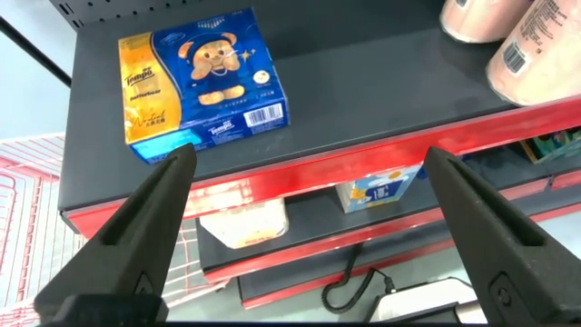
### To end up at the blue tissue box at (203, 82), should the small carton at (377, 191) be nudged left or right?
left

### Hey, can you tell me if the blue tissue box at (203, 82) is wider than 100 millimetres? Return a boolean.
true

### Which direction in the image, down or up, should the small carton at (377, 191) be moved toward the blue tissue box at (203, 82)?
up

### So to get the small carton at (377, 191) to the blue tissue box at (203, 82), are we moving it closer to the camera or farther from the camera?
closer

